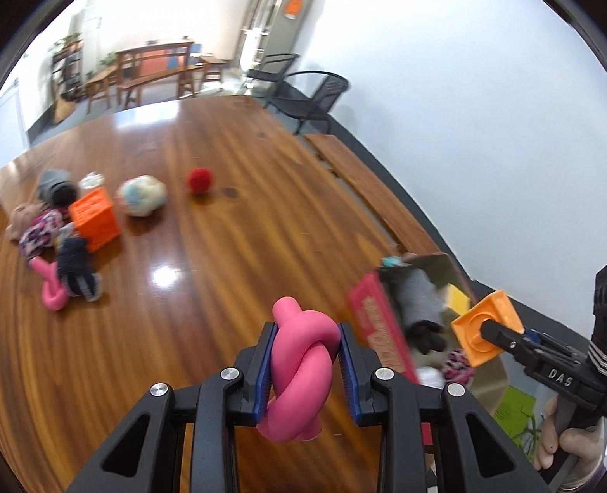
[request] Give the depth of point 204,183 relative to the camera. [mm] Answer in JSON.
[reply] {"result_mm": 316}
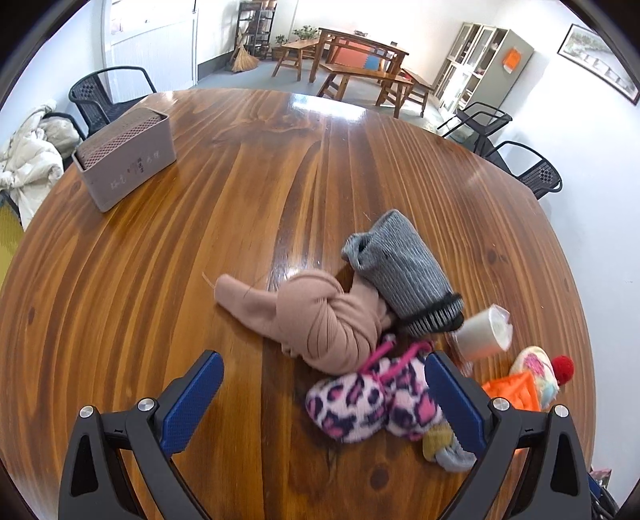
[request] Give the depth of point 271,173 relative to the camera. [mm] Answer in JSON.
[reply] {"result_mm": 241}
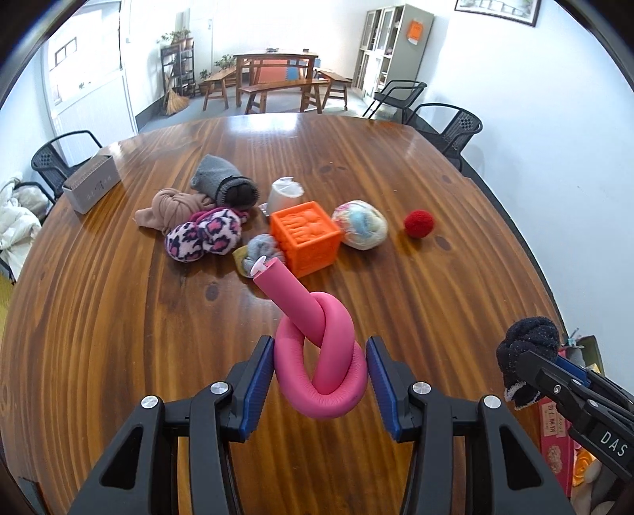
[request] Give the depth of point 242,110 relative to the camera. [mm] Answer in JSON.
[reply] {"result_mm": 2296}
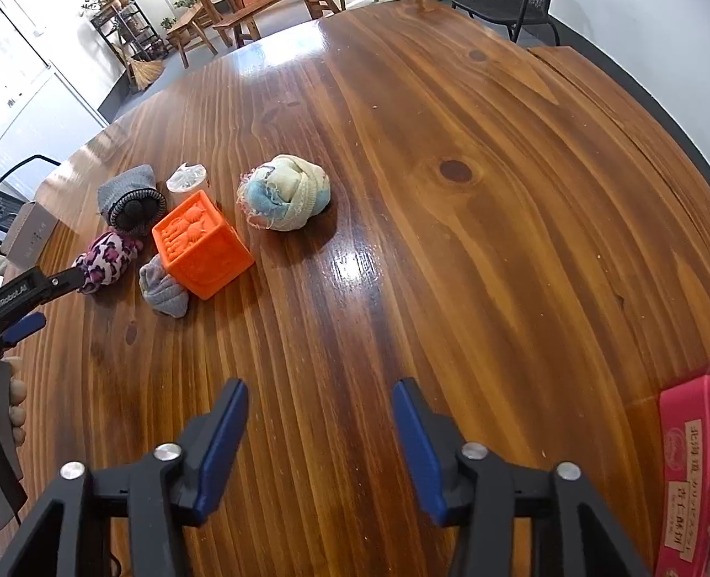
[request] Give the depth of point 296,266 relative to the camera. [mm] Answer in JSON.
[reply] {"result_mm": 248}
